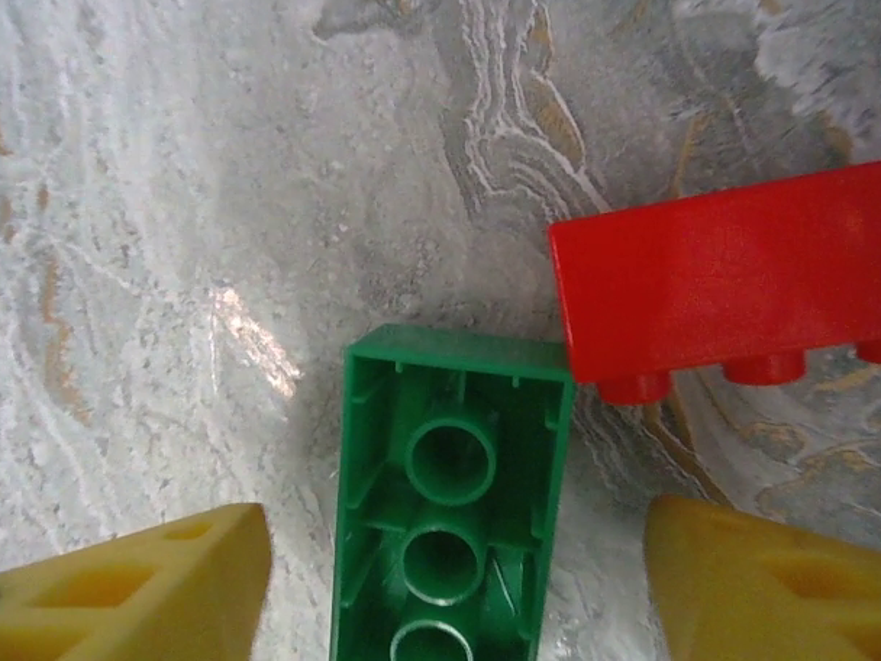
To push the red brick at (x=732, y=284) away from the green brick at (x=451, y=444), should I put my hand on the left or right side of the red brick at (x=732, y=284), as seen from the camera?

left

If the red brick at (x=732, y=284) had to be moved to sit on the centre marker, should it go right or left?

left

